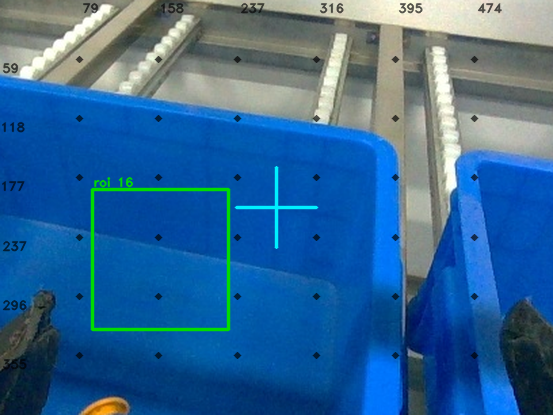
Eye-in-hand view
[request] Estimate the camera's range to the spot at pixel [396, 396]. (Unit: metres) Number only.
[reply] 0.255
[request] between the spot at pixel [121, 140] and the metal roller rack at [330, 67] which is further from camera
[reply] metal roller rack at [330, 67]
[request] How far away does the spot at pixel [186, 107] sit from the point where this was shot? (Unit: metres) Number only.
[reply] 0.420
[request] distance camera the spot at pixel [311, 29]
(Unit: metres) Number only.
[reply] 0.985
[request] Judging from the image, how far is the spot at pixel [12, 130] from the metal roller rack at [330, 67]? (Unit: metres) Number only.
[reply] 0.548
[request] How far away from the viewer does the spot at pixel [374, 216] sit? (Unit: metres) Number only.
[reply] 0.354
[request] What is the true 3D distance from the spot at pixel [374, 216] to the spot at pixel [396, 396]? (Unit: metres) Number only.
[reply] 0.128
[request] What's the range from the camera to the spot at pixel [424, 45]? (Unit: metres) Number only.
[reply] 0.967
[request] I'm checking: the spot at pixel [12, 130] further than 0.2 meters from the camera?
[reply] yes
